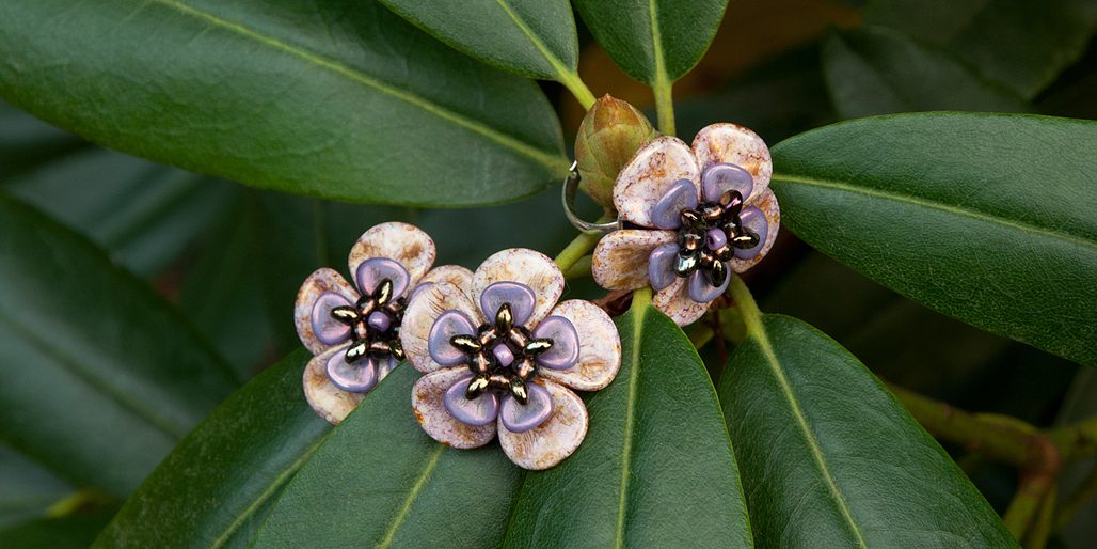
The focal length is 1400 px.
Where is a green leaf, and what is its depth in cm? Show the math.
Position in the image: (904, 78)
Edge pixels: (823, 61), (1022, 103)
Apparent size = sqrt((1022 - 823)**2 + (103 - 61)**2) = 203 px
Real size ~ 4.4 cm
Depth = focal length * real size / apparent size = 1400 * 4.4 / 203 = 30.3 cm
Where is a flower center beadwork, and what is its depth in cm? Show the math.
Position in the image: (502, 357)
Edge pixels: (491, 391), (509, 303)
Apparent size = sqrt((509 - 491)**2 + (391 - 303)**2) = 90 px
Real size ~ 1.3 cm
Depth = focal length * real size / apparent size = 1400 * 1.3 / 90 = 20.2 cm
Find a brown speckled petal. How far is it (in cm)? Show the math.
Position in the image: (427, 317)
Edge pixels: (407, 358), (455, 285)
Apparent size = sqrt((455 - 407)**2 + (358 - 285)**2) = 87 px
Real size ~ 1.3 cm
Depth = focal length * real size / apparent size = 1400 * 1.3 / 87 = 20.9 cm
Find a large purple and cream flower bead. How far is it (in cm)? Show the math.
Position in the image: (508, 358)
Edge pixels: (409, 303), (585, 406)
Apparent size = sqrt((585 - 409)**2 + (406 - 303)**2) = 204 px
Real size ~ 3.0 cm
Depth = focal length * real size / apparent size = 1400 * 3.0 / 204 = 20.6 cm
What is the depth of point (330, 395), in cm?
22.7
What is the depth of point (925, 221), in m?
0.214
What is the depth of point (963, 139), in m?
0.212
